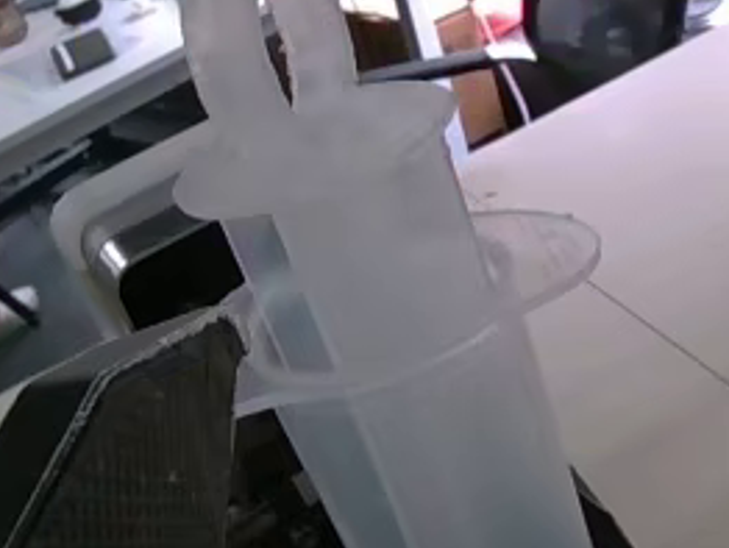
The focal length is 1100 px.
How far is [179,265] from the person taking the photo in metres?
0.224

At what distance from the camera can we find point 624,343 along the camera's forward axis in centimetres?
55.2

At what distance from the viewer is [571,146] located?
2.422 feet

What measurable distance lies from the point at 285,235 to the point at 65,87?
1.414m

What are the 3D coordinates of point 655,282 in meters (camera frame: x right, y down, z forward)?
(0.158, 0.004, 0.584)

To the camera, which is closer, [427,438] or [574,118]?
[427,438]

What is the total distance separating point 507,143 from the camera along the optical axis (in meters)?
0.776

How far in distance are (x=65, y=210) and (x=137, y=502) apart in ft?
0.512

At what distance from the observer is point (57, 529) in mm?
71

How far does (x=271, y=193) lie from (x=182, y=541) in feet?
0.212

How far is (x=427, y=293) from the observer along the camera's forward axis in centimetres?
14.9

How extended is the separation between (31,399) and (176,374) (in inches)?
0.57

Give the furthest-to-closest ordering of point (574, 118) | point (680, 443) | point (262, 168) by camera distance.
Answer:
point (574, 118), point (680, 443), point (262, 168)

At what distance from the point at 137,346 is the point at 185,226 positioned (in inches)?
5.26

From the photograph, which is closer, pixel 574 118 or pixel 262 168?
pixel 262 168

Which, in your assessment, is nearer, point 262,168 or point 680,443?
point 262,168

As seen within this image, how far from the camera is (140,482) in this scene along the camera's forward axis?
81mm

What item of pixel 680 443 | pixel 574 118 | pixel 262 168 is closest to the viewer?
pixel 262 168

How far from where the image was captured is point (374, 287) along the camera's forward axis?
0.147 m

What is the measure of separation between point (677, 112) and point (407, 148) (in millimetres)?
621

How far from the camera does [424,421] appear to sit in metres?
0.156

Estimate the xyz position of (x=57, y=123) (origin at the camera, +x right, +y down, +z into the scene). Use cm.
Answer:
(-38.0, -19.0, 142.6)

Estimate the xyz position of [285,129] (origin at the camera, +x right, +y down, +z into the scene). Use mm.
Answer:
(-10, -20, 151)
